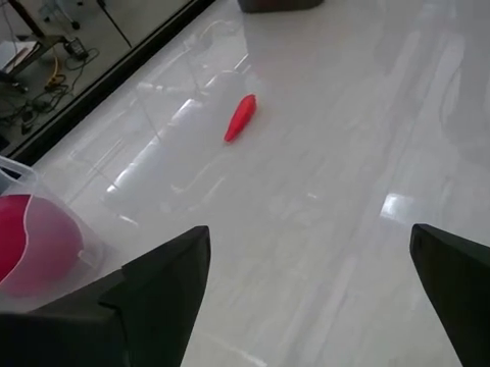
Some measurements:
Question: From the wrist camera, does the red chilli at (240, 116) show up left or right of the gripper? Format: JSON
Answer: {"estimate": "left"}

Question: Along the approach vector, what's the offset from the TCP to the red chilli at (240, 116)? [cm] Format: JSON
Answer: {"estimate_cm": 23.3}

